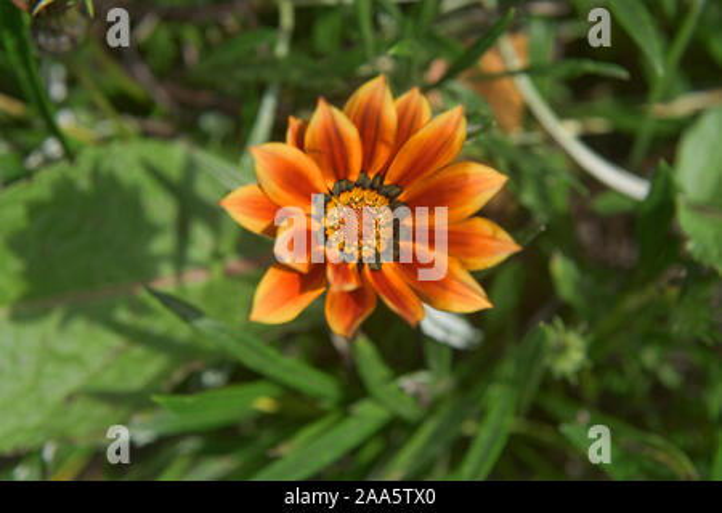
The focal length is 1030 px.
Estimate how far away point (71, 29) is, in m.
0.282
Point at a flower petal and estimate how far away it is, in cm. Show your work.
Pixel: (456, 189)
Opposite edges: (400, 199), (506, 180)
Size in the image = sqrt((506 - 400)^2 + (199 - 180)^2) = 108 px
Physical size: about 2.5 cm
Depth = focal length * physical size / size in the image = 1030 * 2.5 / 108 = 23.8 cm
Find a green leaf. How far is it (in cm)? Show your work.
Pixel: (254, 351)
Opposite edges: (148, 289), (339, 396)
Size in the image = sqrt((339 - 148)^2 + (396 - 289)^2) = 219 px
Physical size: about 6.2 cm
Depth = focal length * physical size / size in the image = 1030 * 6.2 / 219 = 29.2 cm
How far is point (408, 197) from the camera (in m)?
0.253
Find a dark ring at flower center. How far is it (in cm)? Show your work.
Pixel: (363, 220)
Opposite edges: (360, 175), (371, 268)
Size in the image = sqrt((371 - 360)^2 + (268 - 175)^2) = 94 px
Physical size: about 2.3 cm
Depth = focal length * physical size / size in the image = 1030 * 2.3 / 94 = 25.2 cm
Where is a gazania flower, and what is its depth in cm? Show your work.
Pixel: (373, 180)
Opposite edges: (238, 222), (501, 186)
Size in the image = sqrt((501 - 238)^2 + (222 - 186)^2) = 265 px
Physical size: about 6.2 cm
Depth = focal length * physical size / size in the image = 1030 * 6.2 / 265 = 24.1 cm
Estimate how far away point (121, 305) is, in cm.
31.9
